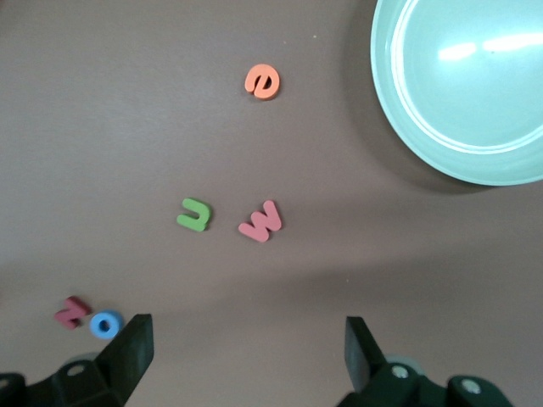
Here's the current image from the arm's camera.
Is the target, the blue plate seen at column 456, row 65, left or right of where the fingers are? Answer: right
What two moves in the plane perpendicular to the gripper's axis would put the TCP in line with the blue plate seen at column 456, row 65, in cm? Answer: right by 15.0 cm and up by 15.5 cm
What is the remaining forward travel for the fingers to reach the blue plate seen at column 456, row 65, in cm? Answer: 10.0 cm
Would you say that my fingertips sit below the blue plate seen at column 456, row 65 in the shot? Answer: yes
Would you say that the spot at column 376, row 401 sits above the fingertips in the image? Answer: no
